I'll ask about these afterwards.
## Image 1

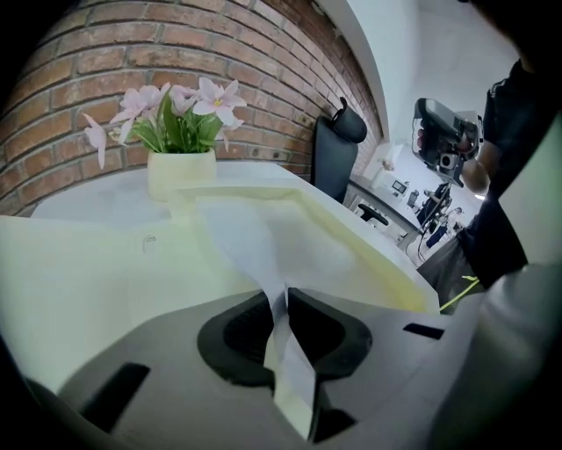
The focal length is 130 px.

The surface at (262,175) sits 0.396 m from the camera.
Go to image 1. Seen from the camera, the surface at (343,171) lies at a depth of 0.738 m.
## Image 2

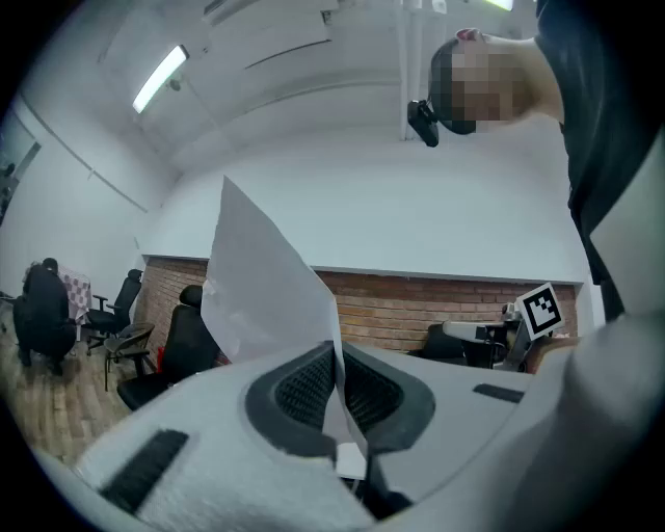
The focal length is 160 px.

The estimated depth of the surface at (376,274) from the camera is 0.978 m.
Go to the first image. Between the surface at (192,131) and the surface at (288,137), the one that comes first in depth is the surface at (192,131).
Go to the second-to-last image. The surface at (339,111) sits 0.537 m from the camera.
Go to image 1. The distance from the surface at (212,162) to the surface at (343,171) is 0.773 m.
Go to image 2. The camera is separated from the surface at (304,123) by 1.534 m.
